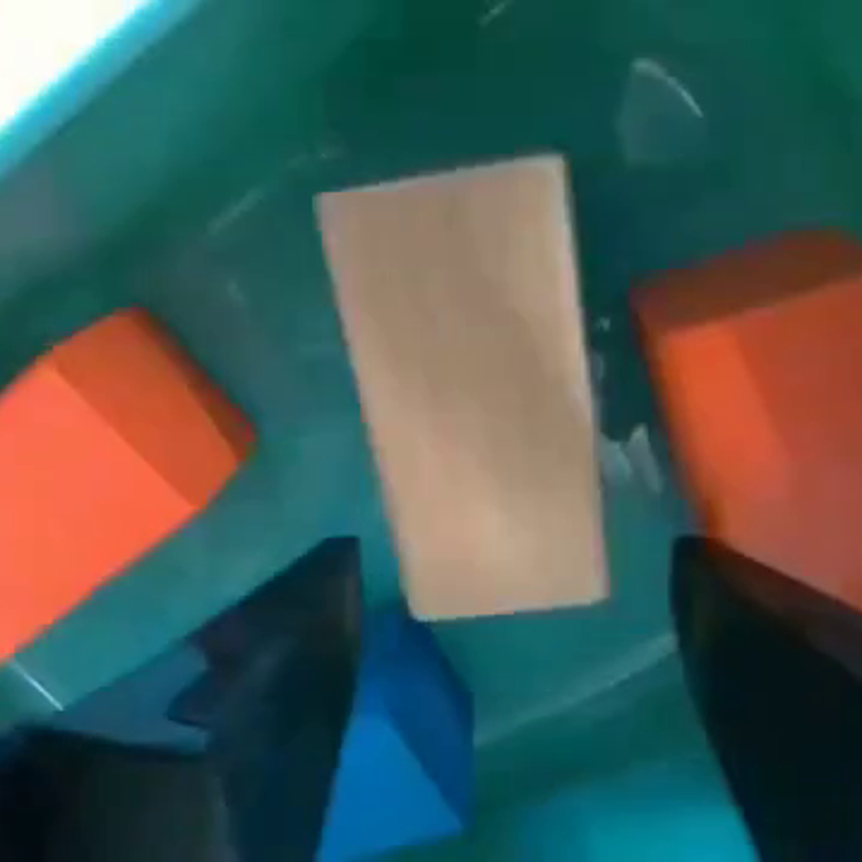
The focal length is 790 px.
Query: How far across, left or right, is the blue block from the jaws? Give it in cm. Tell me briefly.
Result: Maybe 1.9 centimetres to the left.
Query: Tell me the along-axis distance from the gripper's tips to the blue block. Give it in cm. Tell me briefly.
Result: About 0.8 centimetres along the axis.
Query: The blue block: how far above or below the gripper axis, as the wrist camera sees it? Give it in cm. Tell me briefly.
Result: A correction of 4.9 centimetres down.
